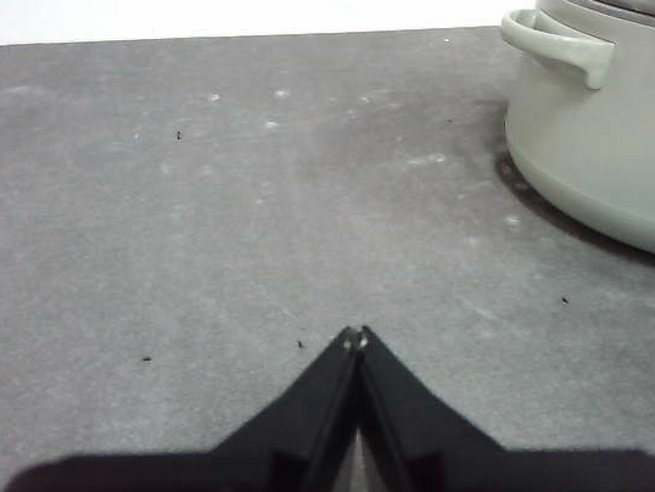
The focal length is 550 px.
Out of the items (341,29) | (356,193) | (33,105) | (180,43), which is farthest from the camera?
(341,29)

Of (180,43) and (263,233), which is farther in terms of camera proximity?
(180,43)

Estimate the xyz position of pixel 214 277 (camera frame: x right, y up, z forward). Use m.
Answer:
(-0.064, -0.018, 0.319)

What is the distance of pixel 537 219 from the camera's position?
14.18 inches

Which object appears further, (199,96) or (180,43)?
(180,43)

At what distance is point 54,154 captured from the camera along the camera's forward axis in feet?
1.44

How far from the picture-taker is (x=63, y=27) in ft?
2.20

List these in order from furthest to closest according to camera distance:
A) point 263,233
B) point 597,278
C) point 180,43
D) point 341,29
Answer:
point 341,29 > point 180,43 > point 263,233 > point 597,278

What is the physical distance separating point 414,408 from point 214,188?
1.073 ft

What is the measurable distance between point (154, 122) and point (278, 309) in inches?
10.59

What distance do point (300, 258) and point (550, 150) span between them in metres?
0.17

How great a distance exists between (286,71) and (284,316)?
0.38m

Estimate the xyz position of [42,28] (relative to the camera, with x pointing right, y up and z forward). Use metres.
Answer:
(-0.335, 0.257, 0.667)

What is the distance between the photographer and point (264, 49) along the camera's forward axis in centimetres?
65.5

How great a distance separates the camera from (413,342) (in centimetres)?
27.6

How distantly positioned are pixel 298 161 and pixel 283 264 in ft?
0.42

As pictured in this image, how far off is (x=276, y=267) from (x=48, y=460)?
0.15m

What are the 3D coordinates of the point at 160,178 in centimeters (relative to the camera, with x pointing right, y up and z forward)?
(-12.1, 4.9, 40.8)

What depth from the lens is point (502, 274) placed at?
12.44 inches

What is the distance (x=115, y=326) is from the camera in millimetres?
288

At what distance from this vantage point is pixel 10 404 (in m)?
0.25

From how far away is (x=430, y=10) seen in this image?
0.73 meters

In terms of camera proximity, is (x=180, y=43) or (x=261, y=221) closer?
(x=261, y=221)
